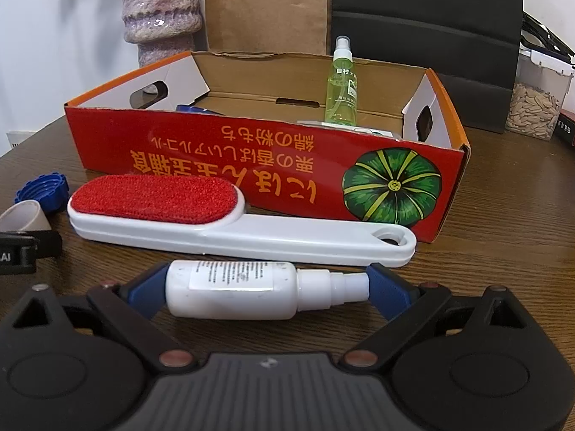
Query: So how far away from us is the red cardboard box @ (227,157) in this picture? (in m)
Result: 0.21 m
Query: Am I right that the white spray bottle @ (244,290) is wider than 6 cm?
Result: No
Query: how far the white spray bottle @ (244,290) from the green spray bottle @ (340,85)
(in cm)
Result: 25 cm
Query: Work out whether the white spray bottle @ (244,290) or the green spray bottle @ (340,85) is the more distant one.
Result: The green spray bottle
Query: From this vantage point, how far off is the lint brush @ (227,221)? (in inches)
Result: 7 in
